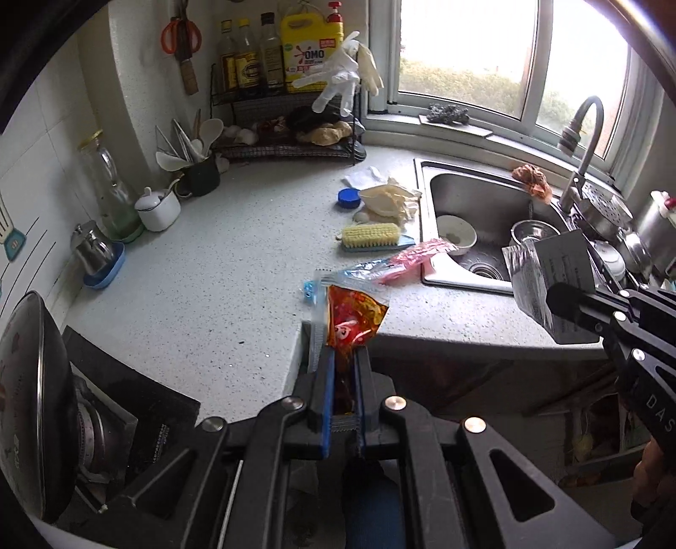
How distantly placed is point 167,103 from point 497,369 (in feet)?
3.15

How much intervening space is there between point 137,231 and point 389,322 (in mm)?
575

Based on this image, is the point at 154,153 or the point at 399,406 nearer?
the point at 399,406

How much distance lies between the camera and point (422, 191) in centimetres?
50.0

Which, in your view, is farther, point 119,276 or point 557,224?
point 557,224

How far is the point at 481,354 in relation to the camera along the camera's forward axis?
31.8cm

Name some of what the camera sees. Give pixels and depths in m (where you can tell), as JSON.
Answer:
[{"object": "speckled counter", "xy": [237, 254], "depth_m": 0.415}, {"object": "pink wrapper", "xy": [416, 256], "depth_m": 0.375}, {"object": "steel sink", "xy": [490, 211], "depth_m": 0.631}, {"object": "scrub brush", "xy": [372, 237], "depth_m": 0.390}, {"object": "wok lid", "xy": [30, 401]}, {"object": "red-orange snack wrapper", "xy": [355, 321], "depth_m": 0.144}]

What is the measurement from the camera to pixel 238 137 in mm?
561

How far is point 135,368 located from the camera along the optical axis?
0.29 metres

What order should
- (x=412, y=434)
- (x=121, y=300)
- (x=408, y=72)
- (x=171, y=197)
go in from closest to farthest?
1. (x=412, y=434)
2. (x=121, y=300)
3. (x=171, y=197)
4. (x=408, y=72)

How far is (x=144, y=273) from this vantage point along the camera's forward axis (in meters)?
0.40

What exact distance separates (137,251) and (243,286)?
1.061 ft

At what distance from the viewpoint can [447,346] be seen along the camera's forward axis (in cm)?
32.0

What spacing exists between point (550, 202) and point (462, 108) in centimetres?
36.2

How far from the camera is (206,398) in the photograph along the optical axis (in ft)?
0.89

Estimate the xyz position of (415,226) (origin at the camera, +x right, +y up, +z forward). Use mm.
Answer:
(133, 103, 441)

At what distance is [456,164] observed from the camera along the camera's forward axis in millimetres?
595

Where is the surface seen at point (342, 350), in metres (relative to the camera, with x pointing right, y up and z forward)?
(0.000, -0.033, 0.125)
